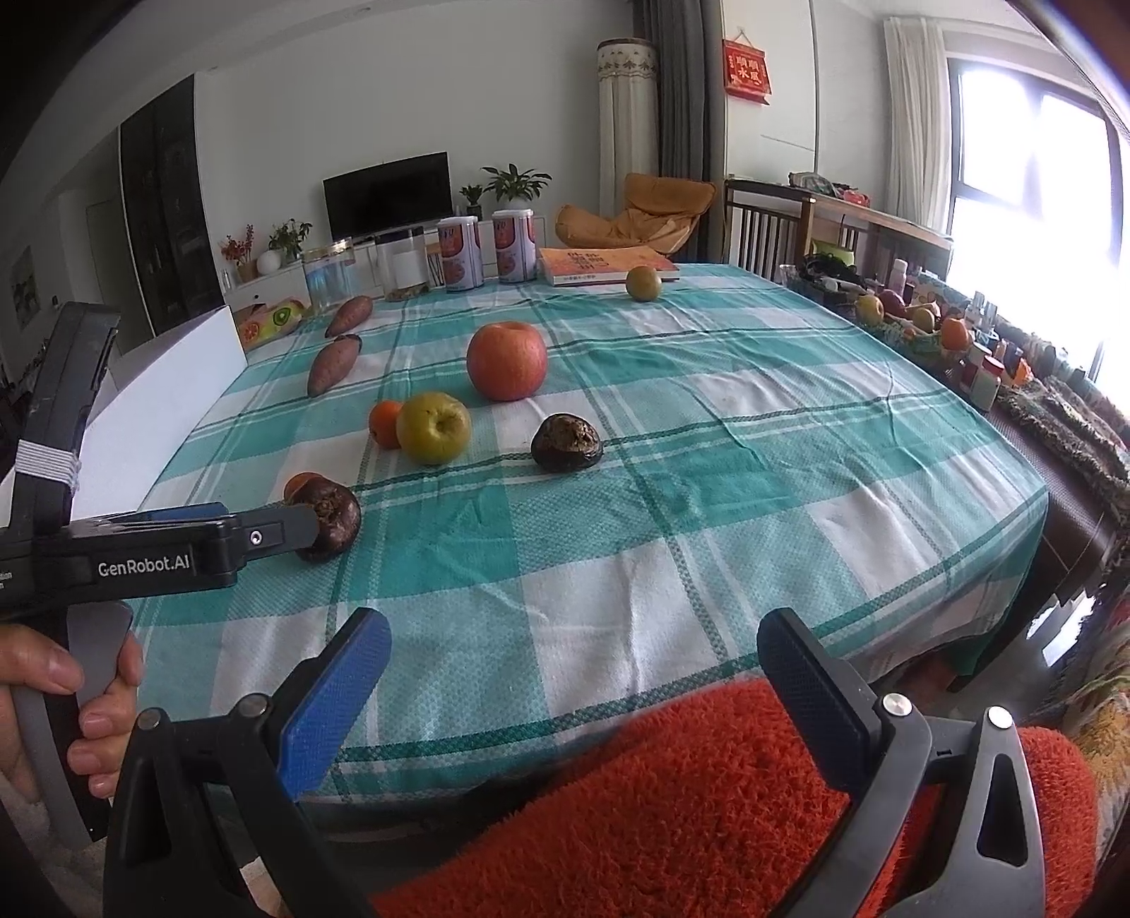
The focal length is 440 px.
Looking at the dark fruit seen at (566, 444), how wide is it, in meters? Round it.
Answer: Approximately 0.04 m.
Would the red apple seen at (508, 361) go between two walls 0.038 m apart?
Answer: No
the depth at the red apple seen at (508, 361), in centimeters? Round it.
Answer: Estimated at 32 cm.
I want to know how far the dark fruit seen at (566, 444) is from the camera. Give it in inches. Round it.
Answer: It's about 10 in away.
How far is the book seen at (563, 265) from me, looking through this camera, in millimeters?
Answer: Around 619 mm.
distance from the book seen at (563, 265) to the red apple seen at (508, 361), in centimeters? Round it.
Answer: Somewhere around 39 cm.
